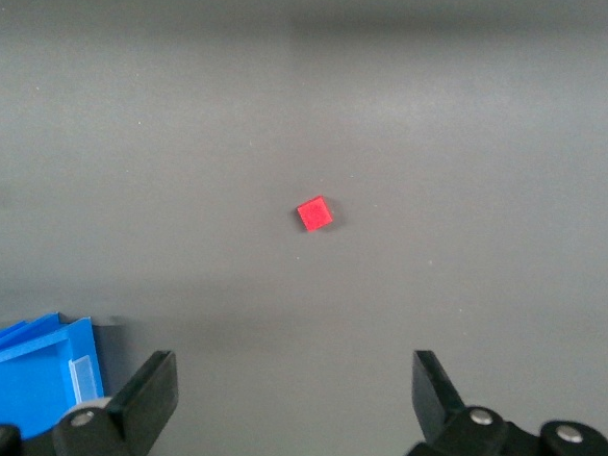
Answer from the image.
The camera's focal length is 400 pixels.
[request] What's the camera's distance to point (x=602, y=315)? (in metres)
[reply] Roughly 0.582 metres.
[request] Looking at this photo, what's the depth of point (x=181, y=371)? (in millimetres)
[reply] The camera is 619 millimetres from point (x=181, y=371).
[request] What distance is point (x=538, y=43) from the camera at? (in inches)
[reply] About 20.8 inches from the camera.
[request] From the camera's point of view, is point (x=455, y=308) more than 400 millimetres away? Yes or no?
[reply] Yes
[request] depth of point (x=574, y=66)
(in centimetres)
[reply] Maybe 53.1 centimetres.
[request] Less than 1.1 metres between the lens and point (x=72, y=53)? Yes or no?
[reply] Yes
